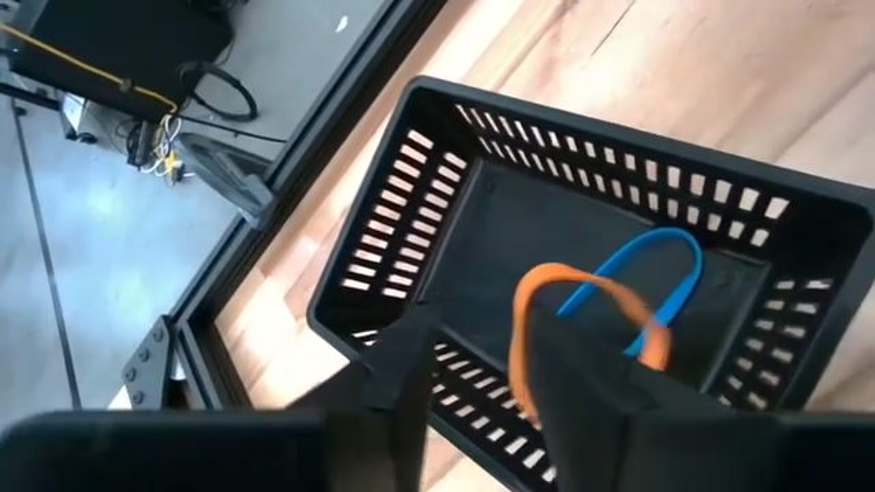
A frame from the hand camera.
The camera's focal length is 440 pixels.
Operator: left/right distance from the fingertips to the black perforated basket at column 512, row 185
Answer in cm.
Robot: right by 2.3
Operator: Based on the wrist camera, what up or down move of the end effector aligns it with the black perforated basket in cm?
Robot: up by 1.3
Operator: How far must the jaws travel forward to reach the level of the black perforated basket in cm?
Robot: 10.9
